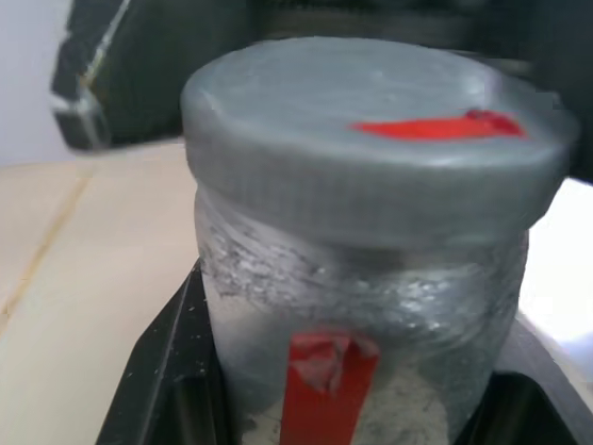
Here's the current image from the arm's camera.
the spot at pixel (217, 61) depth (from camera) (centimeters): 7
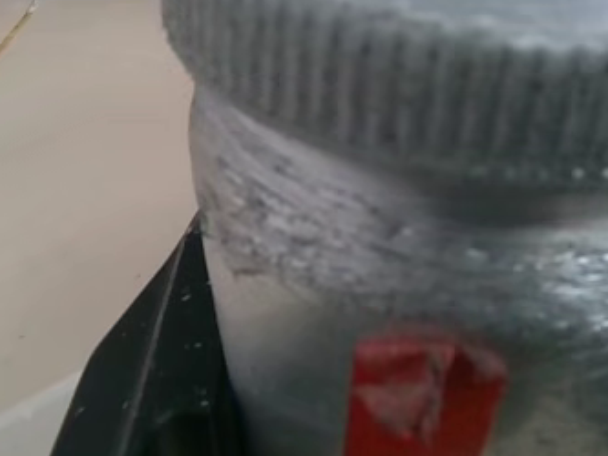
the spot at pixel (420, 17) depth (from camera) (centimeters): 5
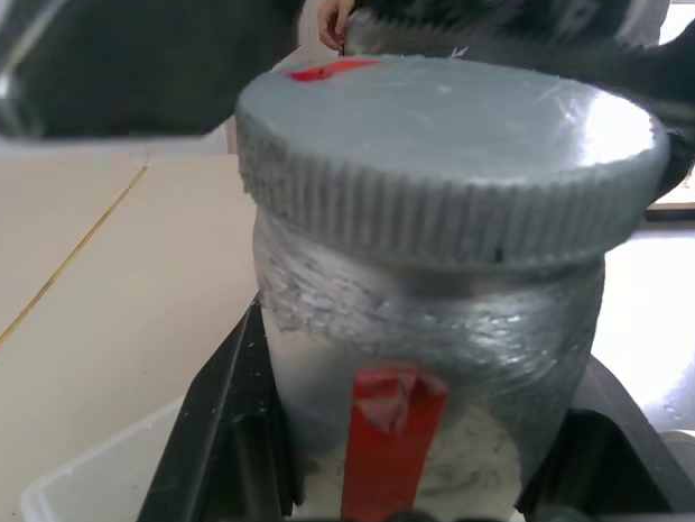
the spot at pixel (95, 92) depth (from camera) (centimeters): 6
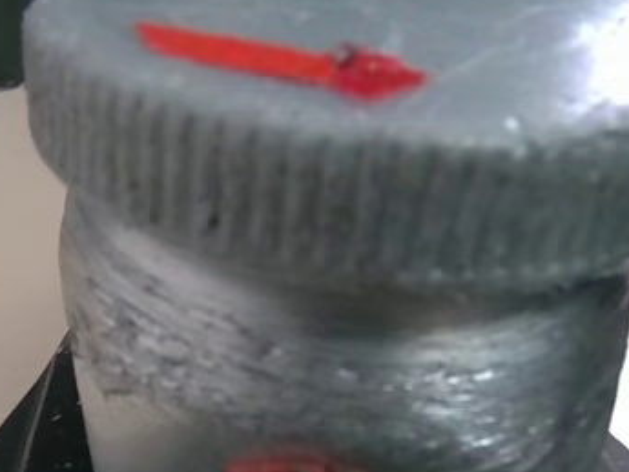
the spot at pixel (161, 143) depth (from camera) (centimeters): 5
